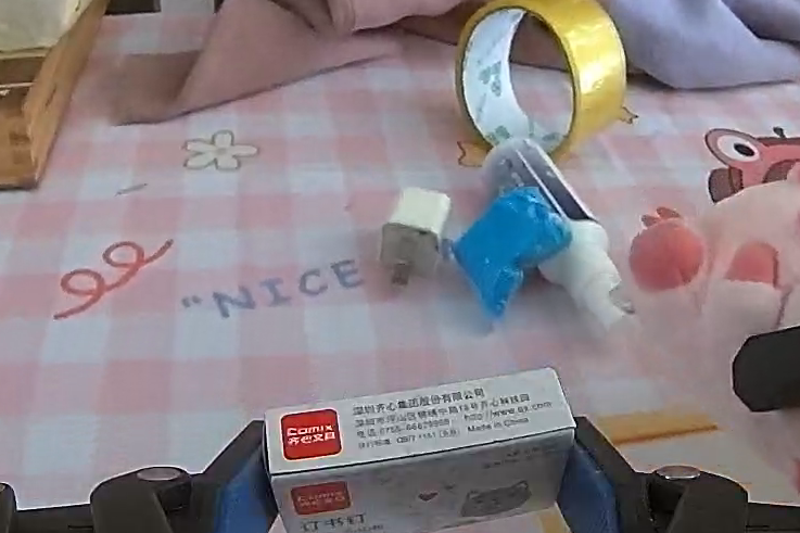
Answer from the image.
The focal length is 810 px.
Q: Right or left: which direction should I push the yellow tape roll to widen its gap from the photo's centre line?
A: right
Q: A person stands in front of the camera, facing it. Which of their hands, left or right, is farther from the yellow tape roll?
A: right
